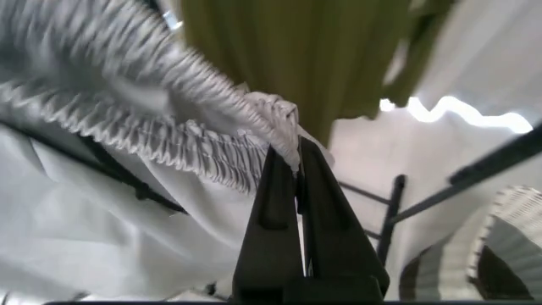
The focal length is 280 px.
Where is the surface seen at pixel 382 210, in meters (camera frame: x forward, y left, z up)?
(1.069, -0.448, -0.234)

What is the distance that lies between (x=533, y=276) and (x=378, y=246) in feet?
1.382

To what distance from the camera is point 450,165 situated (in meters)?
1.124

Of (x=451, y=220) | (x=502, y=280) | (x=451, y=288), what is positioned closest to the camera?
(x=451, y=288)

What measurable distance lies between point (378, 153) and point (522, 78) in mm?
575

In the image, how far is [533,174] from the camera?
1.100 m

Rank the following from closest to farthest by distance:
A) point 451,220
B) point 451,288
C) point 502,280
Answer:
point 451,288, point 502,280, point 451,220

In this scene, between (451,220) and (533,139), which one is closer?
(533,139)

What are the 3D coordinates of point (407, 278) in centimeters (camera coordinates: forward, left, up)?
(88.7, -45.9, -42.0)

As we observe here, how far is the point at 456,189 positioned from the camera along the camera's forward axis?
0.622 meters

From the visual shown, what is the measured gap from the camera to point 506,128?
119.6 centimetres

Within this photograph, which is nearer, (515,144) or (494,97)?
(515,144)

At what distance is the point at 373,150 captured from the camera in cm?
116.6

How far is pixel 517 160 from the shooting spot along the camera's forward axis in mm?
458

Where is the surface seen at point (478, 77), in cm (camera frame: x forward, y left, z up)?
(106.1, -82.7, 29.0)

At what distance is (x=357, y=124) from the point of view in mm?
1220

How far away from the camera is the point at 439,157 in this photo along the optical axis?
3.741 feet

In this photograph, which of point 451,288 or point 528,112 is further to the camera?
point 528,112

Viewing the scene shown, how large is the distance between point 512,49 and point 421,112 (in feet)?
1.231

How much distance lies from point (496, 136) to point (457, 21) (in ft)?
1.932

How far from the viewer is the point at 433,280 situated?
0.690 metres

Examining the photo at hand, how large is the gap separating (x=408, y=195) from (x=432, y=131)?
0.326 m

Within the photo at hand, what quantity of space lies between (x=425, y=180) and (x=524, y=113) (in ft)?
1.673
